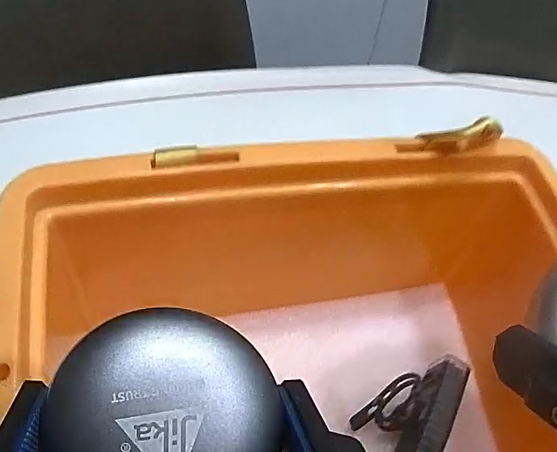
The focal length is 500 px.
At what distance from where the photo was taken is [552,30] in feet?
1.976

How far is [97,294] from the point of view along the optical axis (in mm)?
262

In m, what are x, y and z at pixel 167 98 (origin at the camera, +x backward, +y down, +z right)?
(-0.465, -0.125, -0.103)

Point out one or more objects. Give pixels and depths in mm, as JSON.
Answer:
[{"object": "dark grey teardrop-shaped case", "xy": [159, 435], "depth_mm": 89}, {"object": "open orange box", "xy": [265, 185], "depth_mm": 231}]

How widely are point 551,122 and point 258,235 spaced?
1.651 ft

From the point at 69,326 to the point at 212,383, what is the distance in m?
0.159

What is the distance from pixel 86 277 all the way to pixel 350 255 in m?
0.151

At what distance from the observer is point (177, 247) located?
0.805ft

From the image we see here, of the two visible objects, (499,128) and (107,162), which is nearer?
(107,162)

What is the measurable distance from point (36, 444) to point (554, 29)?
2.519 ft

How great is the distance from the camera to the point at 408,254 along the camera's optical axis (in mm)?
309

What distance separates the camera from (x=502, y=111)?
551 millimetres

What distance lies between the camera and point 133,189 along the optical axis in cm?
21.3

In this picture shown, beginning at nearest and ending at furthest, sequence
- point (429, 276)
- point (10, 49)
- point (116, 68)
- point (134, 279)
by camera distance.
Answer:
1. point (134, 279)
2. point (429, 276)
3. point (10, 49)
4. point (116, 68)

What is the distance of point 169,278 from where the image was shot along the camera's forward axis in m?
0.266

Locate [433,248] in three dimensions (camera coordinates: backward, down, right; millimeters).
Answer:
(-311, 13, 101)

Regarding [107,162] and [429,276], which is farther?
[429,276]

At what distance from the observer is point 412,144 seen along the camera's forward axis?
248 mm
